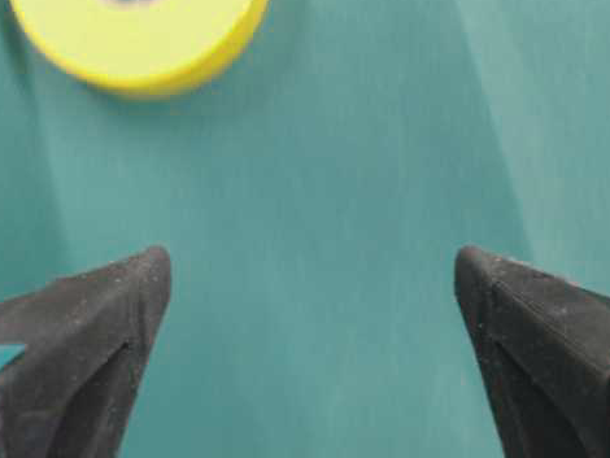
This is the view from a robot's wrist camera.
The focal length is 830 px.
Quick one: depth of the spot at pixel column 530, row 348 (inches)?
The camera is separated from the spot at pixel column 530, row 348 by 4.9 in.

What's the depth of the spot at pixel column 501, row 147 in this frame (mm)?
The camera sees the spot at pixel column 501, row 147 at a depth of 236 mm.

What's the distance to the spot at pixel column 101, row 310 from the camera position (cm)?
The camera sees the spot at pixel column 101, row 310 at a depth of 12.4 cm.

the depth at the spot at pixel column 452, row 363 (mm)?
The spot at pixel column 452, row 363 lies at roughly 233 mm from the camera.

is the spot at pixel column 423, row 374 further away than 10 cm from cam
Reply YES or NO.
YES

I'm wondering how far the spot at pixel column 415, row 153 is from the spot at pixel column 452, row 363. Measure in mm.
As the crow flies, the spot at pixel column 452, row 363 to the spot at pixel column 415, row 153 is 60 mm.

